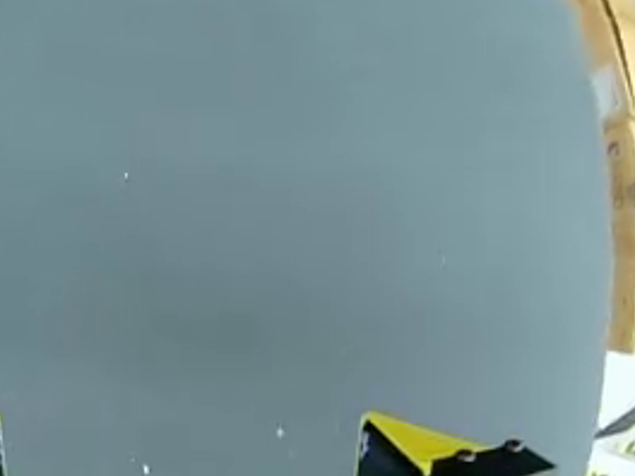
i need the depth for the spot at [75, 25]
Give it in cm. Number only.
33.4
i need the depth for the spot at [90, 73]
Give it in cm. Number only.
33.2
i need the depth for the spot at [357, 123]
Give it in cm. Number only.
38.7
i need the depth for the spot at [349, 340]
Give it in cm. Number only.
36.5
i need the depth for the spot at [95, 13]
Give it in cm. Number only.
33.9
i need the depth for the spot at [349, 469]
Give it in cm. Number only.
35.4
